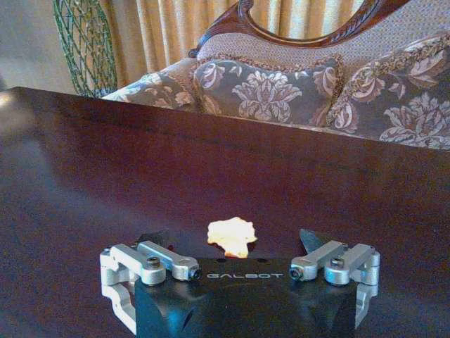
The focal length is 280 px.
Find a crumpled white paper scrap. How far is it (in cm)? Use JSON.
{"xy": [232, 236], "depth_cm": 21.4}
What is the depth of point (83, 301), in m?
0.179
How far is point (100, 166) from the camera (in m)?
0.305
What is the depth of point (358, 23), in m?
1.242
